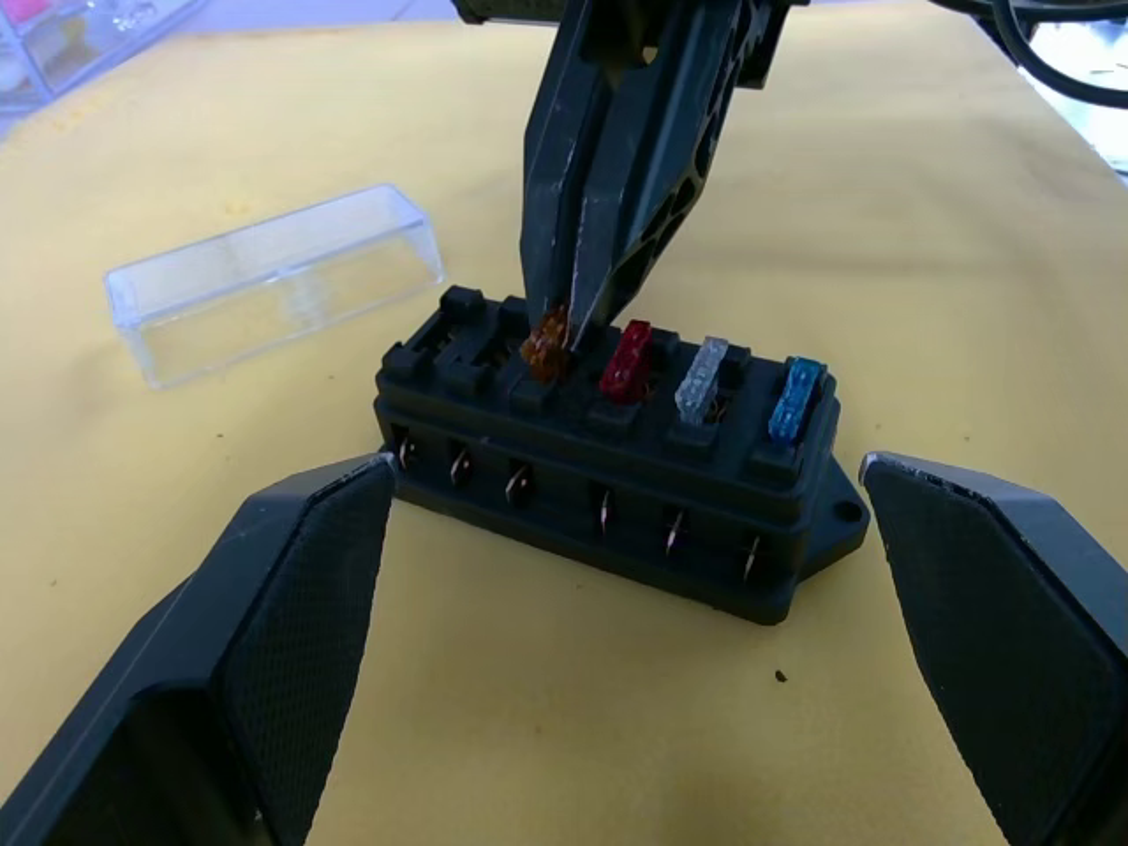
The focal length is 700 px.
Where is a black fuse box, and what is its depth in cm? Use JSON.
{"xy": [718, 515], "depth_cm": 13.6}
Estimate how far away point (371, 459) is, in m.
0.10
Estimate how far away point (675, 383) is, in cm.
14.9
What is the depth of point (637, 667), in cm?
13.8
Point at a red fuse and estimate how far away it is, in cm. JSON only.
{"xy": [628, 369], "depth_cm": 14.4}
